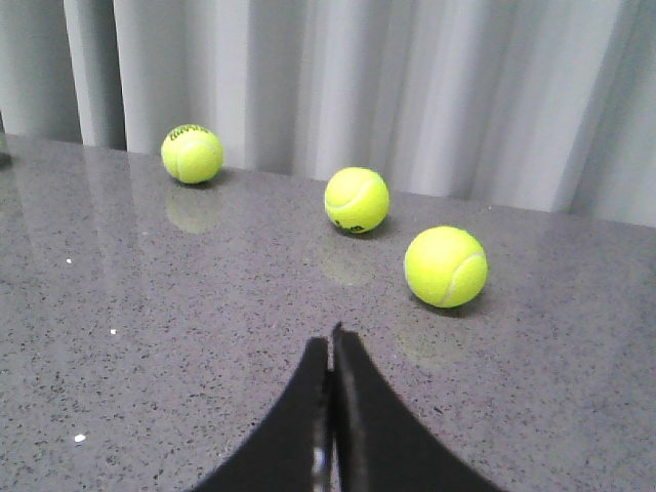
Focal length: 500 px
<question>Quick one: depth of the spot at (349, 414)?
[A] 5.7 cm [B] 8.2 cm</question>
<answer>[B] 8.2 cm</answer>
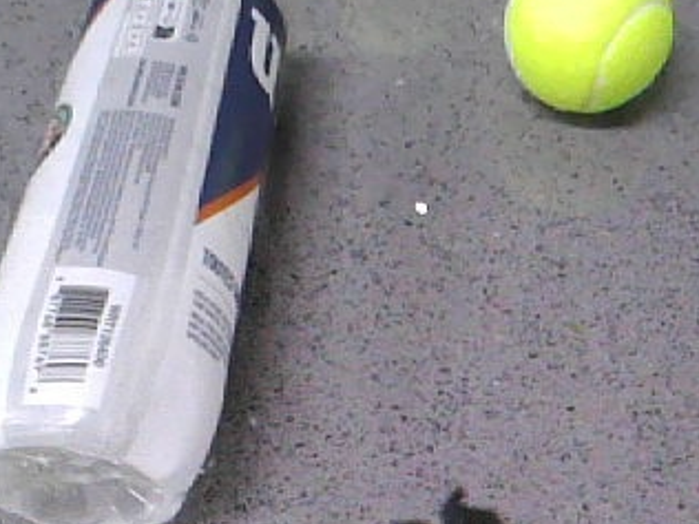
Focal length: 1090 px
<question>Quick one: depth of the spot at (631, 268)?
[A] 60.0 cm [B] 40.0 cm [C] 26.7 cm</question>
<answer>[B] 40.0 cm</answer>
